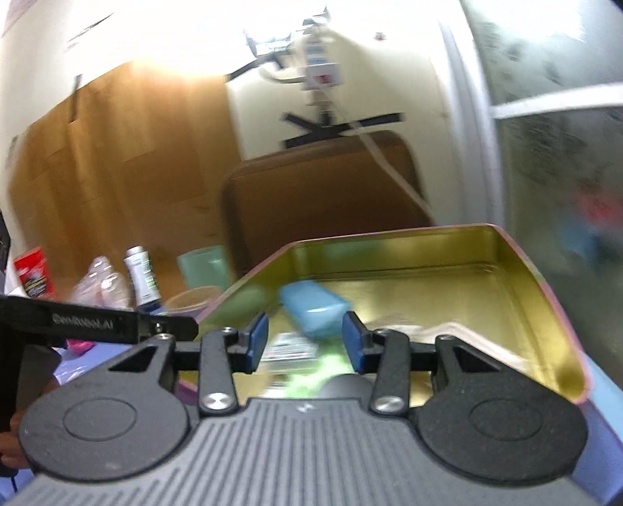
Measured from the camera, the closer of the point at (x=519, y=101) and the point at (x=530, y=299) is the point at (x=530, y=299).
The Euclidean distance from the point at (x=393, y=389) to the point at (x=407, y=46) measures 613 mm.
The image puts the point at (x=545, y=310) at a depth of 162 mm.
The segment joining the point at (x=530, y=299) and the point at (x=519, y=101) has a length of 326 mm.
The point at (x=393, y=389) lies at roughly 62 mm from the camera.
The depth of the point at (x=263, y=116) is 496 mm.
